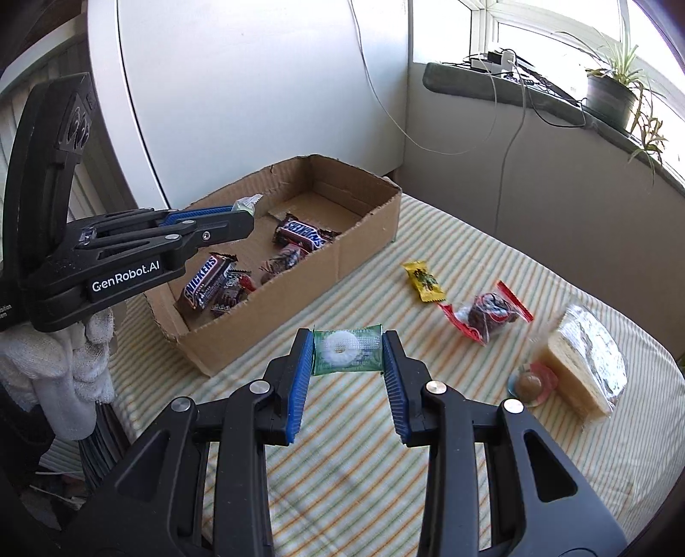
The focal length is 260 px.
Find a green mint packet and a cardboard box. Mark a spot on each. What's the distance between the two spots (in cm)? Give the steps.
Green mint packet: pixel (348, 348), depth ≈ 11.6 cm
Cardboard box: pixel (329, 194), depth ≈ 35.6 cm
Difference across the image ≈ 14.3 cm
Depth difference = 35.6 - 11.6 = 24.0 cm
Total distance = sqrt(difference across the image^2 + depth difference^2) = sqrt(14.3^2 + 24.0^2) = 27.9 cm
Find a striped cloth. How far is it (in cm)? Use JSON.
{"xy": [346, 490], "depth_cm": 13.2}
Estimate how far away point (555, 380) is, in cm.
15.6
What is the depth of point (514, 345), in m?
0.201
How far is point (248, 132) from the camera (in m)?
0.346
